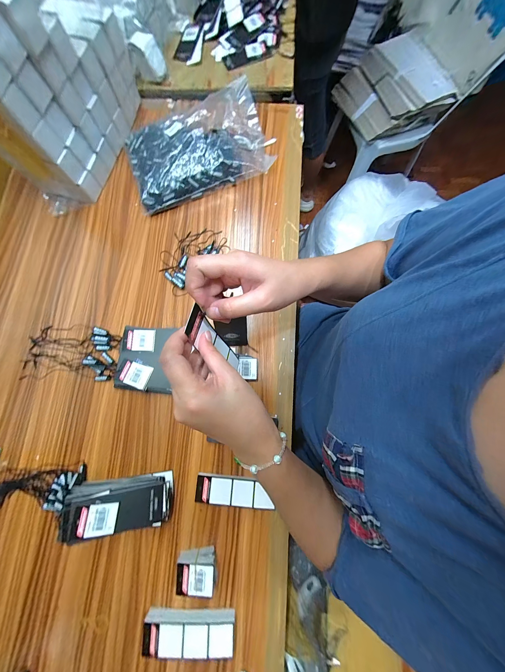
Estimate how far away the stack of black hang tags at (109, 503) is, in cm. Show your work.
Endpoints: (58, 517), (174, 493)
Actual span ≈ 16.6 cm
Span in pixels = √((174 − 58)² + (517 − 493)²) = 118 px
Focal length ≈ 230 px
Distance from the camera = focal length × actual span ÷ span in pixels = 230 × 16.6 ÷ 118 = 32.4 cm
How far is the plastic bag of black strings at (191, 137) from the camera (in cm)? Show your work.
Endpoints: (132, 174), (259, 120)
Actual span ≈ 27.1 cm
Span in pixels = √((259 − 132)² + (174 − 120)²) = 138 px
Distance from the camera = focal length × actual span ÷ span in pixels = 230 × 27.1 ÷ 138 = 45.2 cm
